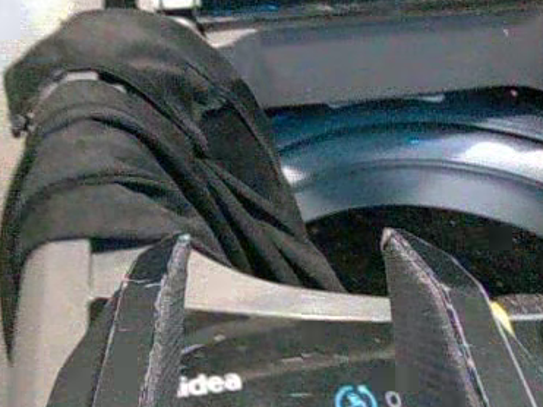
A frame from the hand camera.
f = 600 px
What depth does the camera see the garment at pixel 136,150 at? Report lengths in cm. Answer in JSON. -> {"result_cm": 26.5}
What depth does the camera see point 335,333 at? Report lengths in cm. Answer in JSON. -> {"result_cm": 20.6}
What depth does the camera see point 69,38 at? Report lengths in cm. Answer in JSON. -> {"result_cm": 31.8}
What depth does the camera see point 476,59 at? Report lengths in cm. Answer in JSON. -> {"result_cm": 46.8}
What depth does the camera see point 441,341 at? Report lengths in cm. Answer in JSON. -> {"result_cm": 8.4}
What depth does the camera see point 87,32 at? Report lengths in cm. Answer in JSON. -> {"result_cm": 32.2}
